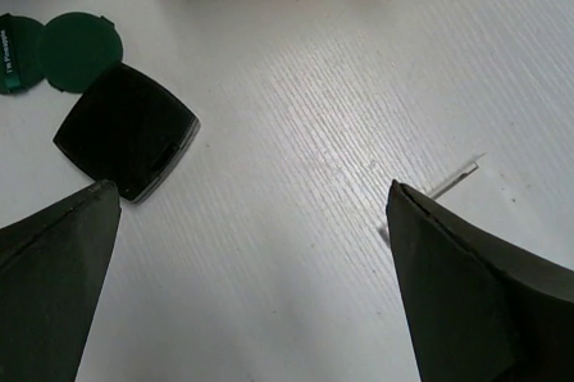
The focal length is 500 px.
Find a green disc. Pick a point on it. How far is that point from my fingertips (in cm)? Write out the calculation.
Where the fingertips would meet: at (251, 194), depth ~ 14.9 cm
Green disc: at (81, 44), depth ~ 31.6 cm
Forward = object depth - fingertip depth = 31.6 - 14.9 = 16.7 cm
Right of the fingertips ~ -11.5 cm
Down from the fingertips ~ -7.6 cm
Distance = sqrt(forward**2 + right**2 + down**2) = sqrt(16.7**2 + (-11.5)**2 + (-7.6)**2) = 21.7 cm
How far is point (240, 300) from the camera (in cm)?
29.0
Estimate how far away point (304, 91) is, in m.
0.313
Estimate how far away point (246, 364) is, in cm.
28.3
